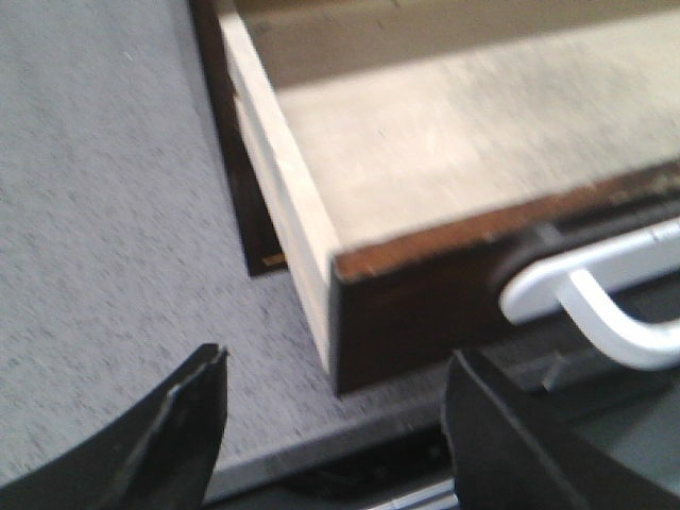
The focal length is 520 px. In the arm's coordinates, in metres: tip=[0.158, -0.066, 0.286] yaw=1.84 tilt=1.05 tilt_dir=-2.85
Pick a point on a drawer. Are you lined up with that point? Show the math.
Drawer: pixel (425, 308)
Spot straight below the gripper: below the image
Gap right in the image ≈ 0.026 m
Gap up in the image ≈ 0.036 m
Image right, in the arm's axes = (cos(yaw), sin(yaw)) = (cos(1.84), sin(1.84)) = (-0.266, 0.964)
Image up, in the arm's axes = (-sin(yaw), cos(yaw)) = (-0.964, -0.266)
Move = gap right × image right + gap up × image up = 0.026 × (-0.266, 0.964) + 0.036 × (-0.964, -0.266) = (-0.042, 0.015) m
New position = tip + move = (0.158, -0.066) + (-0.042, 0.015) = (0.116, -0.051) m
Distance to move = √((-0.042)² + 0.015²) = 0.045 m
Lined up (within 0.02 m)? 0.045 ≥ 0.02, so no
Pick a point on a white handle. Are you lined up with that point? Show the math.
White handle: pixel (595, 288)
Spot straight below the gripper: below the image
Gap right in the image ≈ 0.081 m
Gap up in the image ≈ 0.045 m
Image right, in the arm's axes = (cos(yaw), sin(yaw)) = (cos(1.84), sin(1.84)) = (-0.266, 0.964)
Image up, in the arm's axes = (-sin(yaw), cos(yaw)) = (-0.964, -0.266)
Move = gap right × image right + gap up × image up = 0.081 × (-0.266, 0.964) + 0.045 × (-0.964, -0.266) = (-0.065, 0.066) m
New position = tip + move = (0.158, -0.066) + (-0.065, 0.066) = (0.093, 0.000) m
Distance to move = √((-0.065)² + 0.066²) = 0.093 m
Lined up (within 0.02 m)? 0.093 ≥ 0.02, so no
